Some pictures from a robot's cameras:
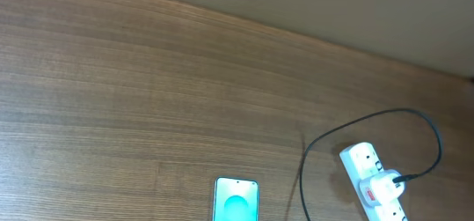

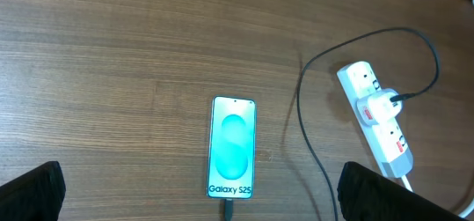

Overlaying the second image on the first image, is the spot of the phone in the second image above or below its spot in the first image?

above

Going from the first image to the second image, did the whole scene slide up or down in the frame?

up

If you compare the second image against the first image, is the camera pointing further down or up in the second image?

down

